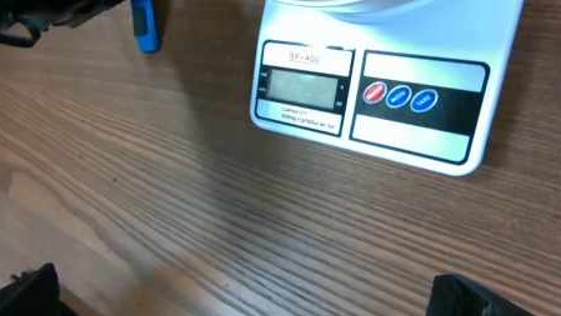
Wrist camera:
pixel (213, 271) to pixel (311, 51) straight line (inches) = 7.8
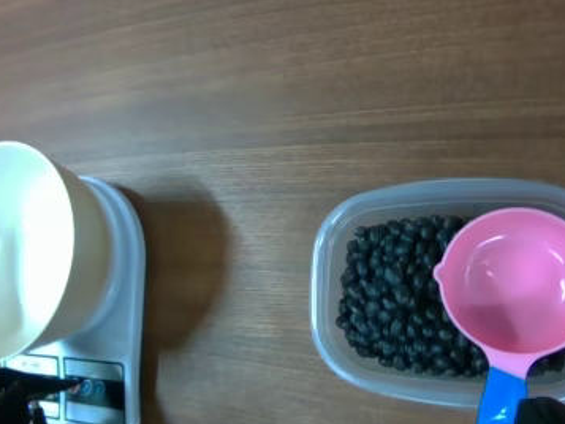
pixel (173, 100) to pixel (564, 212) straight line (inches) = 13.1
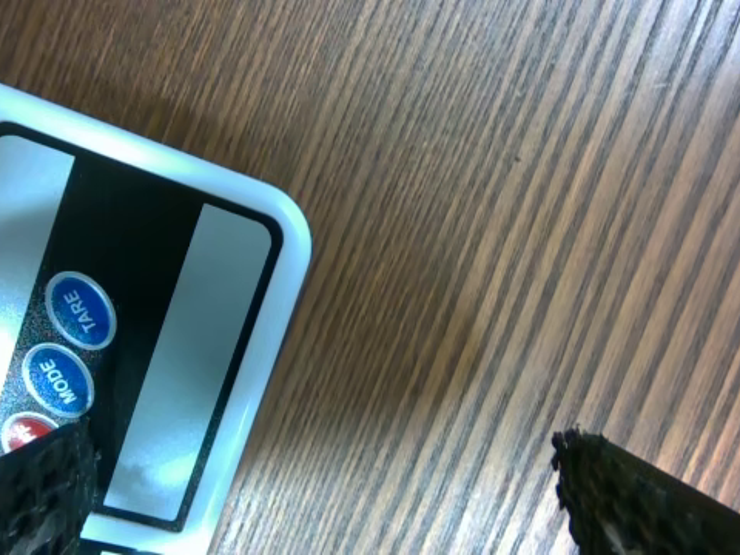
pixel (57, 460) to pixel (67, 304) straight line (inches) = 1.1
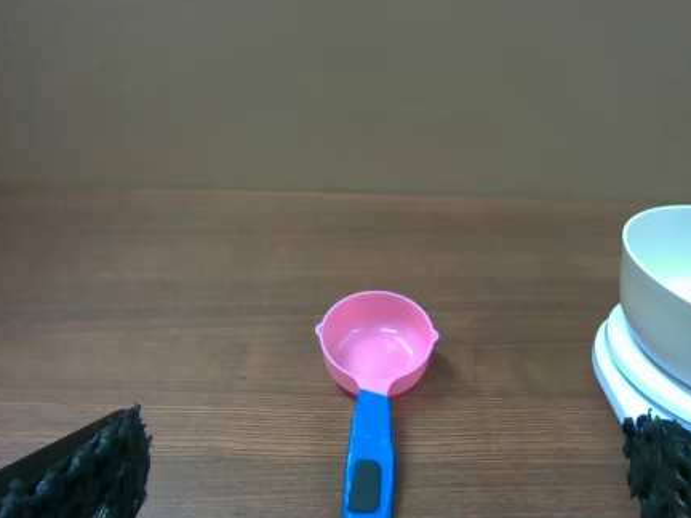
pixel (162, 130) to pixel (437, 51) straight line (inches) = 12.5
